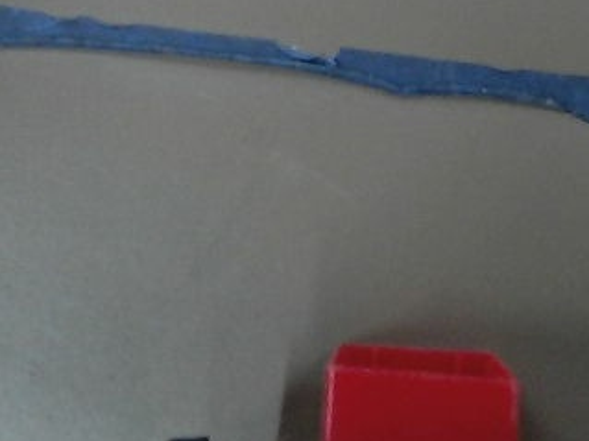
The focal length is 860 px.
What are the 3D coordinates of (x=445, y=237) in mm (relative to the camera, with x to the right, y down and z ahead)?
(30, 3, 170)

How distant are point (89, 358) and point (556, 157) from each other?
0.101 m

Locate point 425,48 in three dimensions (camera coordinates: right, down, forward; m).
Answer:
(0.027, -0.035, 0.171)

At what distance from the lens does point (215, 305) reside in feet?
0.572

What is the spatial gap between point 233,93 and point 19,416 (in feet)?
0.251

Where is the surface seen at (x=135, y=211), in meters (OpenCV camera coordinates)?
(-0.032, -0.002, 0.177)

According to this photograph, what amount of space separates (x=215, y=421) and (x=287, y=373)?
1.7 cm

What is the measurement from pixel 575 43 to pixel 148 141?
0.089 metres

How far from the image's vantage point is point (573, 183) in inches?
6.58

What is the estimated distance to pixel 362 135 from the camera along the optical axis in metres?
0.172

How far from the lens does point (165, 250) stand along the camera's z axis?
6.92 inches

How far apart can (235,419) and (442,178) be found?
0.205 feet

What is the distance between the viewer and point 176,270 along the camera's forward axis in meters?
0.175

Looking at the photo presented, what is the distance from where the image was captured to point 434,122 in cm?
17.1

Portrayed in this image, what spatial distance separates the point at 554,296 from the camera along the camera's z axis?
167mm

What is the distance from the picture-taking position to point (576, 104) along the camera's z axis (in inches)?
6.60

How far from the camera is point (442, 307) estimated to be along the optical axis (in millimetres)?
169

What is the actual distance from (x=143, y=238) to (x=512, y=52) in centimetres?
8.3
